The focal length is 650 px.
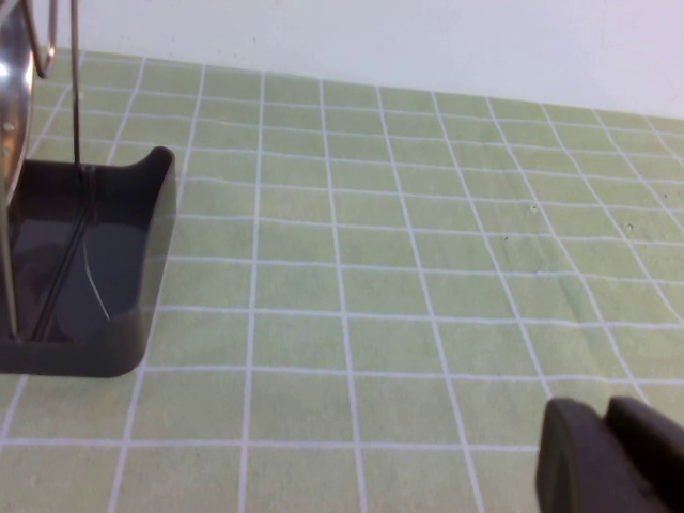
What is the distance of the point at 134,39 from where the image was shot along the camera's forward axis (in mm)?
692

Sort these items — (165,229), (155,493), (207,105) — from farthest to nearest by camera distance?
(207,105), (165,229), (155,493)

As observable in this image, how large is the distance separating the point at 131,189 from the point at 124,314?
175mm

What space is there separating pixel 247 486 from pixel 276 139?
14.50 inches

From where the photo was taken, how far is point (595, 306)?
0.515m

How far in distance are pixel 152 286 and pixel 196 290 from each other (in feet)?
0.108

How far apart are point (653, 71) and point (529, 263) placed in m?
0.375

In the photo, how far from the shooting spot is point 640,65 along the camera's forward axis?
0.755 m

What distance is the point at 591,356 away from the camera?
1.551 feet

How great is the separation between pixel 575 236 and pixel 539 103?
0.845 ft

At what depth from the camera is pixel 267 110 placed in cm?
67.0

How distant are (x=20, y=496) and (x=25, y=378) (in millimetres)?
78

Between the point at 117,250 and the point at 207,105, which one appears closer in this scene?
the point at 117,250

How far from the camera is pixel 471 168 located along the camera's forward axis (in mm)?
646

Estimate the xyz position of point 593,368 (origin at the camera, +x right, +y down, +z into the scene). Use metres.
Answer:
(0.180, 0.070, 0.465)

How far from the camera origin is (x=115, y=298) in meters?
0.452

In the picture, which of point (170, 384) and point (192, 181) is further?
point (192, 181)

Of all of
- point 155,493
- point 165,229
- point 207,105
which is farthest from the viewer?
point 207,105

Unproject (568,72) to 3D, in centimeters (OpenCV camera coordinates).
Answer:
(26.2, -22.9, 75.3)

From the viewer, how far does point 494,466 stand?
0.390 m

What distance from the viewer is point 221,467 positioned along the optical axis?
1.193 feet

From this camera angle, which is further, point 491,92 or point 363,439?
point 491,92

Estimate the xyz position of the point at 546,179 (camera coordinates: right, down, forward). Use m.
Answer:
(0.207, -0.092, 0.652)
